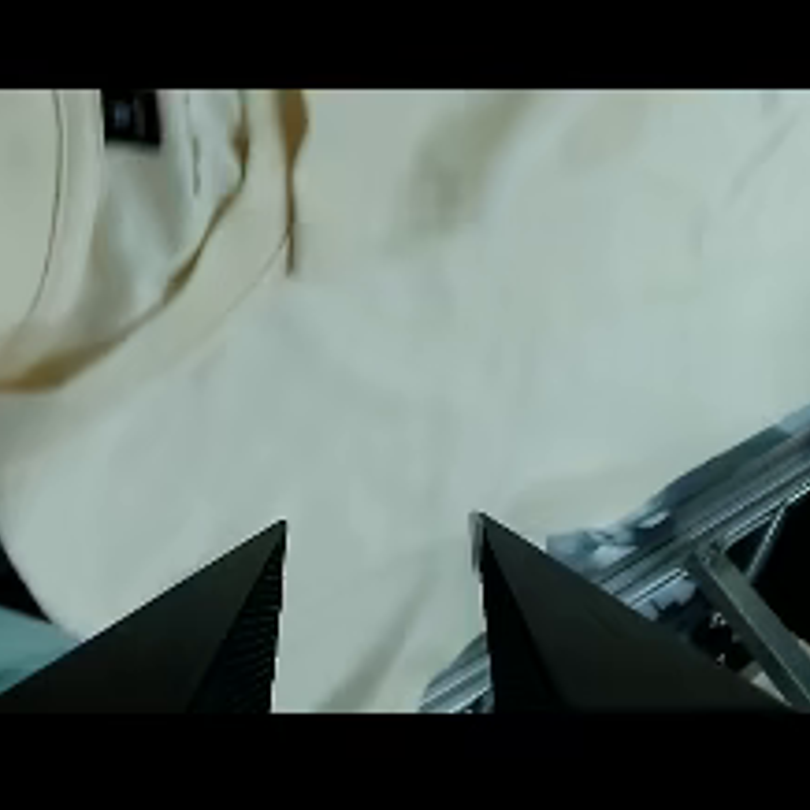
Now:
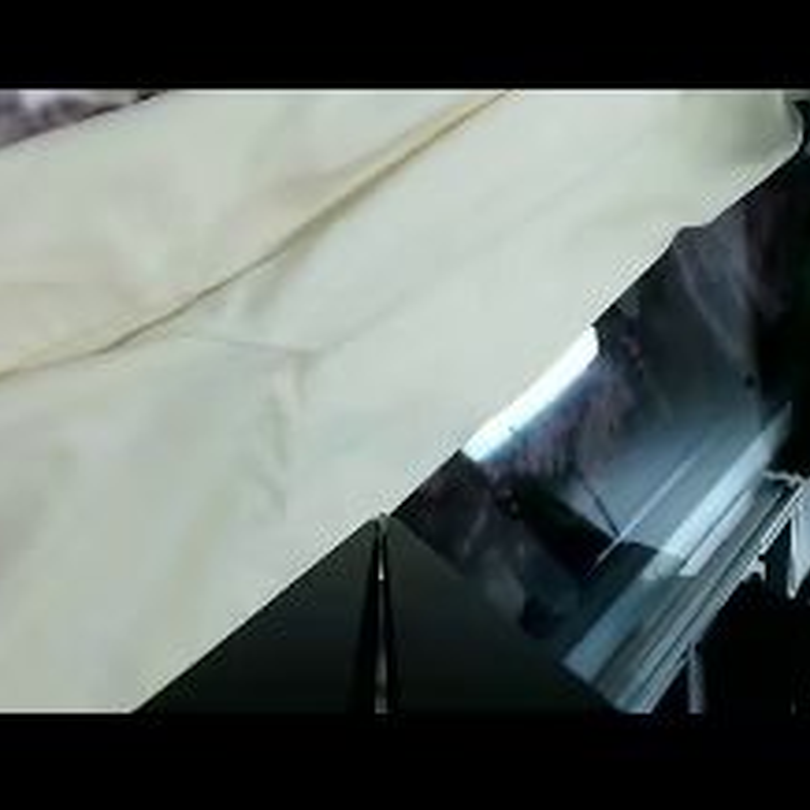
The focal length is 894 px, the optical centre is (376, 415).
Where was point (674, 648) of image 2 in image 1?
[768, 504]
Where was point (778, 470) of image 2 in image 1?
out of view
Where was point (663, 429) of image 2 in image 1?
out of view
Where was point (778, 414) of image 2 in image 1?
out of view
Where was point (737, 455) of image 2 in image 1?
out of view
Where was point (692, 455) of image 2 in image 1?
out of view
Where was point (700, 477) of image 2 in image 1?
out of view
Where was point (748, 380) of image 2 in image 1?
out of view
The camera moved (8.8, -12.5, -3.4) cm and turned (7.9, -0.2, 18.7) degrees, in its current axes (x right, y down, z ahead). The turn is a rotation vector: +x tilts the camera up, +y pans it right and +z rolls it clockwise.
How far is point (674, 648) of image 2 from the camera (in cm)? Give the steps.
In image 1: (768, 504)
Lens distortion: small
Corrected for the turn = (768, 504) rotated by (-7.9, 0.2, -18.7) degrees = (805, 494)
Parallax in y = 494 - 648 = -154 px
Pixels from centre = 494 - 415 = 79 px
Depth = (focal length × move down - pixels from centre × move ahead) / parallax = (894 × (-12.5) - 79 × (-3.4)) / (-154) = (-11175 - (-268.6)) / (-154) = -10906.4 / (-154) = 70.8 cm
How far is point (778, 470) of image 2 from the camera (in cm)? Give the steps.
In image 1: out of view, so can't triangulate
Estimated depth ≈ 84.5 cm
